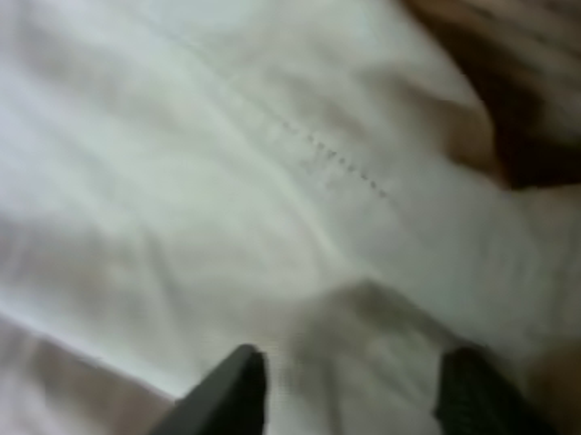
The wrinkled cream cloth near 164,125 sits 0.078 meters from the gripper's fingertips.
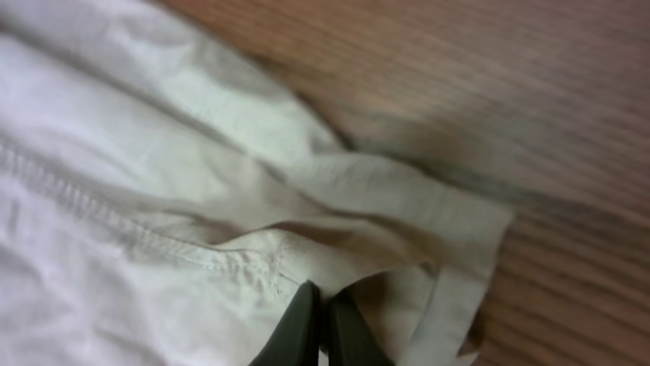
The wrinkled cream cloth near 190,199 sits 0.113 meters from the gripper's fingertips.
